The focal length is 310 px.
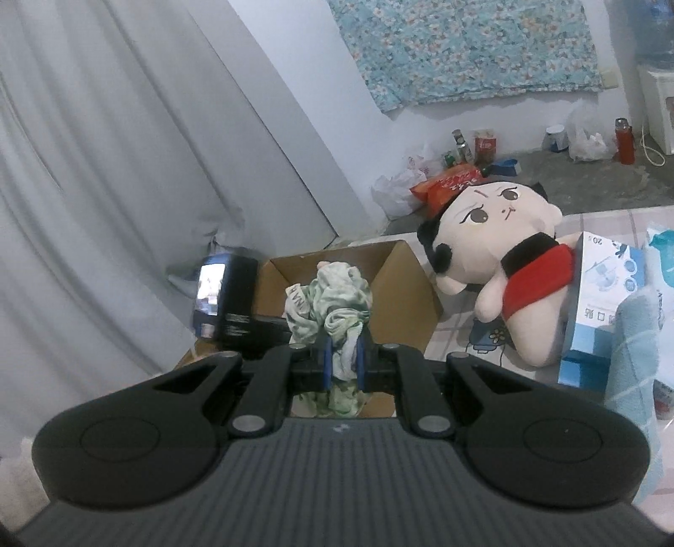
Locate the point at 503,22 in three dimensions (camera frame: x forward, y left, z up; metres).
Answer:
(1.021, -0.764, 1.108)

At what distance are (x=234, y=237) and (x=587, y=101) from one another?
6.606ft

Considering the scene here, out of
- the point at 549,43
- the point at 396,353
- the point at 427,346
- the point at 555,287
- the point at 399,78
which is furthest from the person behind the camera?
the point at 399,78

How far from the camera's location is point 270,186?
5.338 feet

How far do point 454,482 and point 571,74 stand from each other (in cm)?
171.4

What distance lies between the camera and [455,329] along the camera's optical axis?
356 millimetres

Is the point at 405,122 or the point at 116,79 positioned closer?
the point at 116,79

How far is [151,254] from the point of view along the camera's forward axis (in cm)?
138.4

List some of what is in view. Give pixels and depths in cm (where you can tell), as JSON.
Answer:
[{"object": "black carton", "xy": [236, 294], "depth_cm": 25.7}, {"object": "open cardboard box", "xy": [404, 269], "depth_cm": 32.1}, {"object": "crumpled cloth", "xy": [337, 307], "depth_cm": 11.5}, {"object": "blue towel", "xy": [631, 361]}, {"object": "large cream doll", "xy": [497, 236], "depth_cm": 28.7}]

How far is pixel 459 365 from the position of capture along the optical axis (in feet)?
0.259

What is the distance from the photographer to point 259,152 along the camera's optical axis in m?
1.571

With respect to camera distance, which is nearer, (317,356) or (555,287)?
(317,356)

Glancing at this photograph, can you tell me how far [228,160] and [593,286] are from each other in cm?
162.3

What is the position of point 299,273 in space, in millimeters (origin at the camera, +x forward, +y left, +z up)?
(515, 71, -28)

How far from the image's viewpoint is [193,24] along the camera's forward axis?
1261mm

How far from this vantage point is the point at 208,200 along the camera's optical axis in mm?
1559

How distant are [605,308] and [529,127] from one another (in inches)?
62.17

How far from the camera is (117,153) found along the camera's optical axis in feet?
3.937
